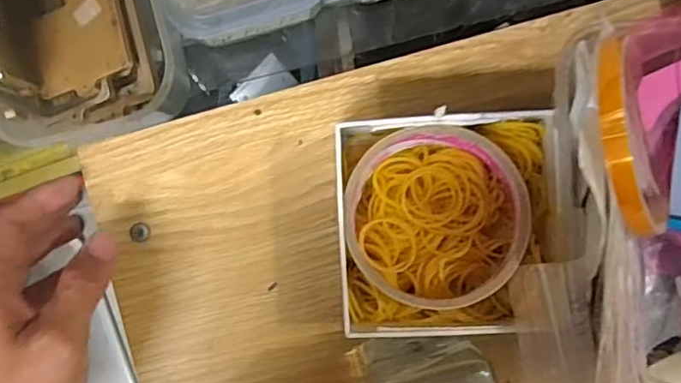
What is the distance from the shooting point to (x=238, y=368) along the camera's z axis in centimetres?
31.6

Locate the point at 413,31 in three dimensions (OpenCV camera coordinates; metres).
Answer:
(0.061, -0.135, 0.506)

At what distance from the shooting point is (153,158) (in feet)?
1.03

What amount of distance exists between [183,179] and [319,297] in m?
0.10

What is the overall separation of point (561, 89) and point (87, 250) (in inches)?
9.06

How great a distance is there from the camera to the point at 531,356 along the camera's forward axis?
0.856 feet

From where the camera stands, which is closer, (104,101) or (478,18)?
(104,101)

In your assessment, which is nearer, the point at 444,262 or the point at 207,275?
the point at 444,262

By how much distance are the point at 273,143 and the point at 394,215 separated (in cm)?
7.8

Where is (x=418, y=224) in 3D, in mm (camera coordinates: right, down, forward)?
(38, 16, 290)

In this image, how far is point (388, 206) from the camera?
0.29 metres

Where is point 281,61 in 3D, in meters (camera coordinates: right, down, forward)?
(-0.077, -0.165, 0.743)

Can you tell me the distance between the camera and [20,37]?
0.46 meters

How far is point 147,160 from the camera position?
1.027ft

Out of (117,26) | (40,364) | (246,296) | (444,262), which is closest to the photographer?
(40,364)

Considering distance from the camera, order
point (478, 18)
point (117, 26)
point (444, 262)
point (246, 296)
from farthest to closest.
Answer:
point (478, 18) > point (117, 26) > point (246, 296) > point (444, 262)

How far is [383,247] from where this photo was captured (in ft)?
0.95

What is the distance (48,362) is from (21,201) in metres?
0.09

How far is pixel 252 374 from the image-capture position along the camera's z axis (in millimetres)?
316

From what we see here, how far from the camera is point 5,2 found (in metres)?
0.45

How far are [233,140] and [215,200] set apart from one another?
34 mm

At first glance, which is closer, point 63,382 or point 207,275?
point 63,382

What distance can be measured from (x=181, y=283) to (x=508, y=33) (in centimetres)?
22.1
